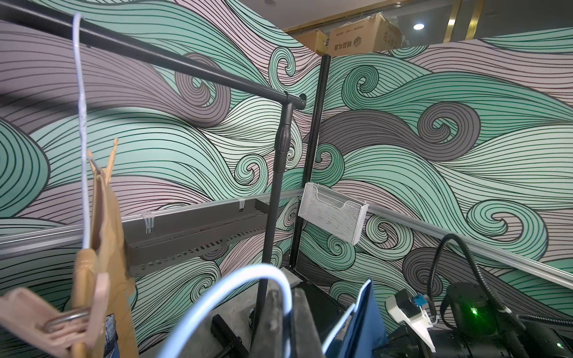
**Question:** How much more depth does the surface at (291, 218) have than the surface at (405, 284)? No need to be exact.
**Answer:** That's about 25 cm.

**Question:** How far is the surface at (474, 172) to the surface at (405, 284)? No need to be exact.
**Answer:** It's about 42 cm.

**Question:** Estimate the distance between the camera and the surface at (471, 340). No need to be exact.
**Answer:** Roughly 33 cm from the viewpoint.

**Question:** Are the camera and the surface at (140, 191) separated by more than 24 cm?
**Answer:** Yes.

**Question:** Can you tell how far the surface at (474, 172) is from the camera? No need to be exact.
**Answer:** Maybe 59 cm.

